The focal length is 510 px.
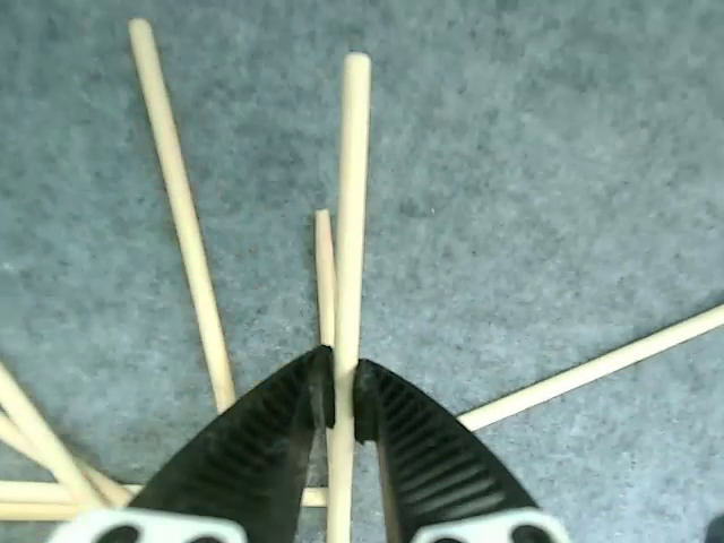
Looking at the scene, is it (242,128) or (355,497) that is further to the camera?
(355,497)

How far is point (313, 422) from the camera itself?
0.375 ft

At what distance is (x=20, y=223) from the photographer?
141 mm

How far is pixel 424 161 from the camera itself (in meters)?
0.150

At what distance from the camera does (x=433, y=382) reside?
0.162m

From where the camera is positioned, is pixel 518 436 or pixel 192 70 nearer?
pixel 192 70

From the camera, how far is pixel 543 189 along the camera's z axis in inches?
6.10

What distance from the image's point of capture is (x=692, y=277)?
0.165 meters

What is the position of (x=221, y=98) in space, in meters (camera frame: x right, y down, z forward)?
(-0.042, -0.048, 0.141)

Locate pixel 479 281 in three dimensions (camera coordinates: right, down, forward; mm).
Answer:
(32, 3, 158)

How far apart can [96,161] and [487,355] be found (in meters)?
0.128

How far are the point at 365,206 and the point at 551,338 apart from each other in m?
0.073

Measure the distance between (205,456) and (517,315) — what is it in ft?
0.345

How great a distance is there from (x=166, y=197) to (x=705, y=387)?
0.600 ft

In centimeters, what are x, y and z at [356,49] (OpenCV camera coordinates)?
(-0.5, -6.2, 14.2)

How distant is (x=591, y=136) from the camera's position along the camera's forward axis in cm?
15.4

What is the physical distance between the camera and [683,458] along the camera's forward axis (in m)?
0.177

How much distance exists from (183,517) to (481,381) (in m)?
0.108

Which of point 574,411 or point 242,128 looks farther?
point 574,411

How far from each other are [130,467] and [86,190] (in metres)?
0.084

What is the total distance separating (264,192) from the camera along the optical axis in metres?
0.147
